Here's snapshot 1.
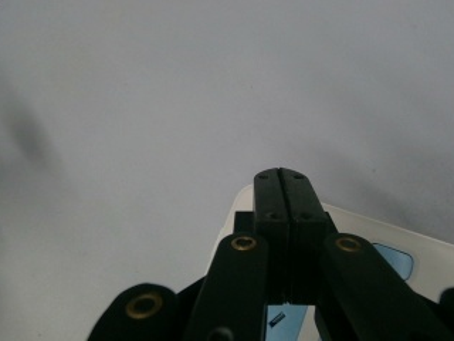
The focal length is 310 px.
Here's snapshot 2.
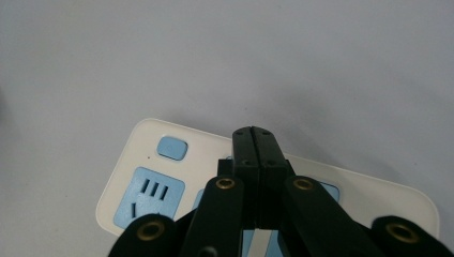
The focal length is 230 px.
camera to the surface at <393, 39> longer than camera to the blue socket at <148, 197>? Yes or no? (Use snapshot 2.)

Yes.

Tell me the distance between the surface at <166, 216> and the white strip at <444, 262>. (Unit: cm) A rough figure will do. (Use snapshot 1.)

The straight-line distance between the surface at <166, 216> and the white strip at <444, 262> is 15 centimeters.

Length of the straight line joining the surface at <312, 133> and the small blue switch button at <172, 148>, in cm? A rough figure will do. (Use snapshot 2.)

The vector from the surface at <312, 133> to the small blue switch button at <172, 148> has a length of 9 centimeters.

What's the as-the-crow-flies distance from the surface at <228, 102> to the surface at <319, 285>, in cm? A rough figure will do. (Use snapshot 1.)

The vector from the surface at <228, 102> to the surface at <319, 285> has a length of 16 centimeters.

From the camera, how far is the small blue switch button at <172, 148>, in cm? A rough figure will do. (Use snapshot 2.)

The small blue switch button at <172, 148> appears at a camera distance of 14 centimeters.

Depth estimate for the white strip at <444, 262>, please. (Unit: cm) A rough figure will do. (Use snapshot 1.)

The white strip at <444, 262> has a depth from the camera of 12 centimeters.

